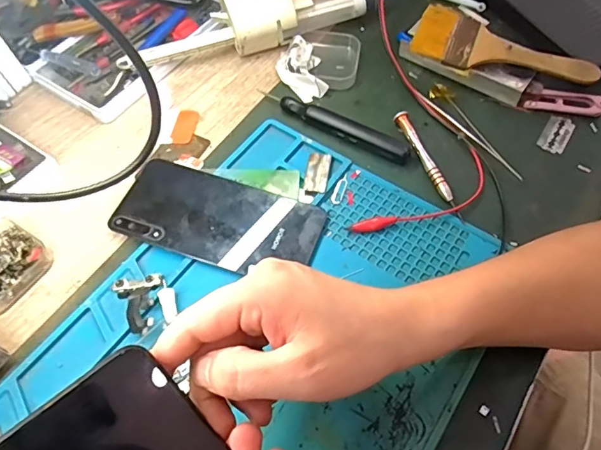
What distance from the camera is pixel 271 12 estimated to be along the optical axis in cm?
44.3

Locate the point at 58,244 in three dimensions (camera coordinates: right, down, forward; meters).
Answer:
(-0.183, 0.015, 0.385)

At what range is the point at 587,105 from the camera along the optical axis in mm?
410

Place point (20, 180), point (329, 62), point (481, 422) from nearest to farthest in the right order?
point (481, 422) → point (20, 180) → point (329, 62)

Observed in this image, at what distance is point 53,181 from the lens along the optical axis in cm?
41.3

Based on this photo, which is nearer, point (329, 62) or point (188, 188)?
point (188, 188)

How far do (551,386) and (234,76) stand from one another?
0.49 m

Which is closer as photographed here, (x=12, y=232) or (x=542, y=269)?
(x=542, y=269)

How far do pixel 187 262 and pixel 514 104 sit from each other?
1.031 ft

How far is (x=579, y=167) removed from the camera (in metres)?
0.38

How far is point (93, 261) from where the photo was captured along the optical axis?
0.38 metres

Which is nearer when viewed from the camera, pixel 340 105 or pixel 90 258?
pixel 90 258

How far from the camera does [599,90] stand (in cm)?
40.8

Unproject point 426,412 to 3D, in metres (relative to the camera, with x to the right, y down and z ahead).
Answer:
(0.080, 0.119, 0.299)

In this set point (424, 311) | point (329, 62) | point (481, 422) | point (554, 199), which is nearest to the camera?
point (424, 311)

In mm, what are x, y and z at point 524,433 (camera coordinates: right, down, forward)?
(250, 232, 515)

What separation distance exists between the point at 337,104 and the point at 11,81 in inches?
11.72

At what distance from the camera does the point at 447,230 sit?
1.194 ft

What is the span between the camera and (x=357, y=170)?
391 mm

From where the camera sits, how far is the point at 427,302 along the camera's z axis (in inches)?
9.85

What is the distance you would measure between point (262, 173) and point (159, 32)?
7.96 inches

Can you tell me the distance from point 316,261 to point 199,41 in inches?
10.30

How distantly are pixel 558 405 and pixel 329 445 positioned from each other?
35.1 centimetres
